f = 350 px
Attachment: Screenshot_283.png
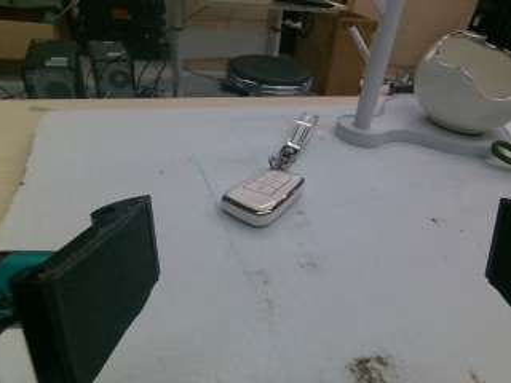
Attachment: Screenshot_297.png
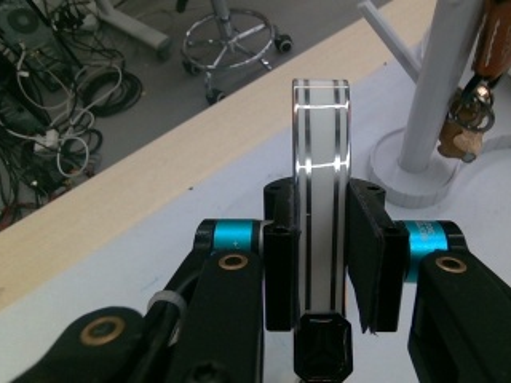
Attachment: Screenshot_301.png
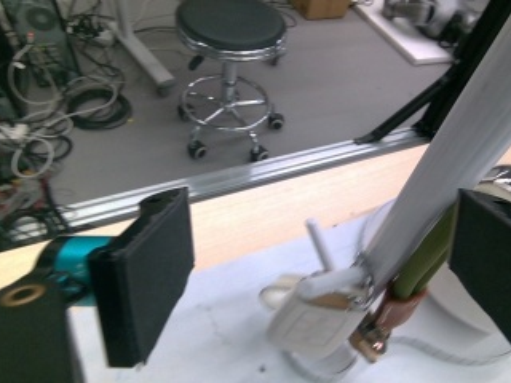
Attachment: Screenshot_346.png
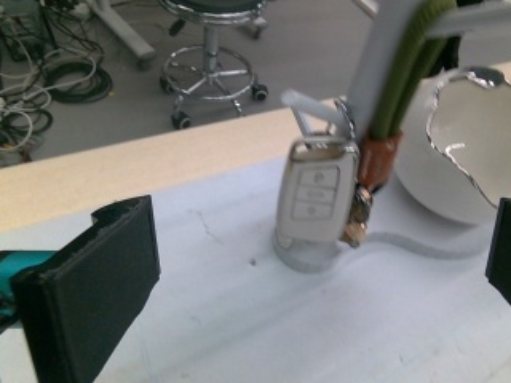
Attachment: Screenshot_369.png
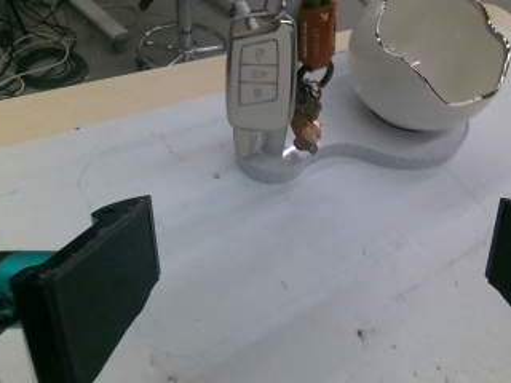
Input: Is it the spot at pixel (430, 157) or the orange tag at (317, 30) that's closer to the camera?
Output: the orange tag at (317, 30)
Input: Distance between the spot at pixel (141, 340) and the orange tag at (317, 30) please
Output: 20.1 cm
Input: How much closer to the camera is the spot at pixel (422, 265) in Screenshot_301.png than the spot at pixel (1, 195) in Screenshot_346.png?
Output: 17.4 cm
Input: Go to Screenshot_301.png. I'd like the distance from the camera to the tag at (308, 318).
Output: 17.1 cm
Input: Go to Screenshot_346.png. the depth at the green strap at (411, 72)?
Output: 14.2 cm
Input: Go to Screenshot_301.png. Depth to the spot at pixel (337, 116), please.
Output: 150.4 cm
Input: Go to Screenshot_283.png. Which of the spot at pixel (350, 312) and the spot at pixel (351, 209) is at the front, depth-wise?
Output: the spot at pixel (350, 312)
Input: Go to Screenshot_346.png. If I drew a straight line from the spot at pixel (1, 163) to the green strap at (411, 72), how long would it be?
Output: 122.6 cm
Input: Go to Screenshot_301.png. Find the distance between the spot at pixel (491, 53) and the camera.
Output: 8.5 cm
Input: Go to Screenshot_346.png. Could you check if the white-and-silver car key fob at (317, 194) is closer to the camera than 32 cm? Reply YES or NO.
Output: YES
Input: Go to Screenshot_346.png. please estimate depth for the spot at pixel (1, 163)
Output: 107.1 cm
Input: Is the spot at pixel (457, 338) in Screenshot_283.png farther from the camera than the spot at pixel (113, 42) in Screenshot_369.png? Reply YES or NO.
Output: NO
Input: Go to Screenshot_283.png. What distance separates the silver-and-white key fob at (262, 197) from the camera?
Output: 25.6 cm
